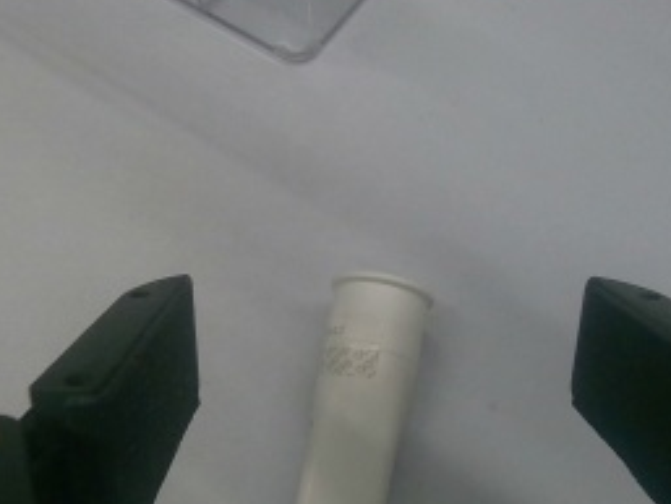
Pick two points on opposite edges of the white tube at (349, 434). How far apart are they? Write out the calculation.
Actual size: about 2.0 cm
Edges: (311, 427), (398, 444)
Size in pixels = sqrt((398 - 311)^2 + (444 - 427)^2) = 89 px
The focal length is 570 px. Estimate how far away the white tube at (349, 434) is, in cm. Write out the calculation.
Depth = focal length * actual size / size in pixels = 570 * 2.0 / 89 = 12.8 cm
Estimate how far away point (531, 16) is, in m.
0.199
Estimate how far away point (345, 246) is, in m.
0.167
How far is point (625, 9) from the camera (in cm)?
20.0
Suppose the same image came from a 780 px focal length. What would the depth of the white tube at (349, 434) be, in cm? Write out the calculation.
Depth = focal length * actual size / size in pixels = 780 * 2.0 / 89 = 17.5 cm
